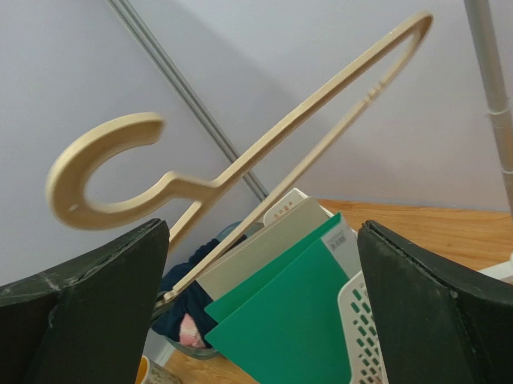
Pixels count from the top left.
Q1. Quick one: left or right to line the gripper up with the green folder at [295, 318]?
A1. Right

Q2. In terms of the image's left and right, which way does the stand at [499, 110] go to reach the green folder at [295, 318]?
A2. Left

Q3. To drag the green folder at [295, 318] across to the stand at [499, 110], does it go up or down in the image?
A3. Up

